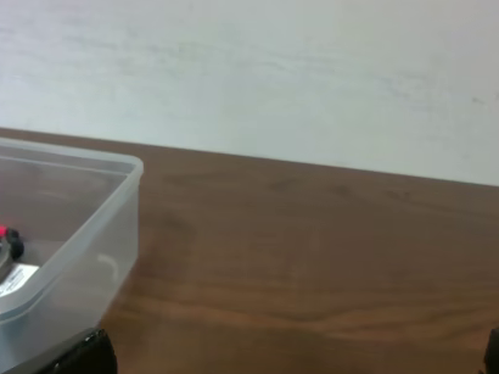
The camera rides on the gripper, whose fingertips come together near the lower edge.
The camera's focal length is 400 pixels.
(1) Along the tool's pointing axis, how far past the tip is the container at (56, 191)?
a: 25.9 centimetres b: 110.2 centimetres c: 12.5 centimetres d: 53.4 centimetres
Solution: a
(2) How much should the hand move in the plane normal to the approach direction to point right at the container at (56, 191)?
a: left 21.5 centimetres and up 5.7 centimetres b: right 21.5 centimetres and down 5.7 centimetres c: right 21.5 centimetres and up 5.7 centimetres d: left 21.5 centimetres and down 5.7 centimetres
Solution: d
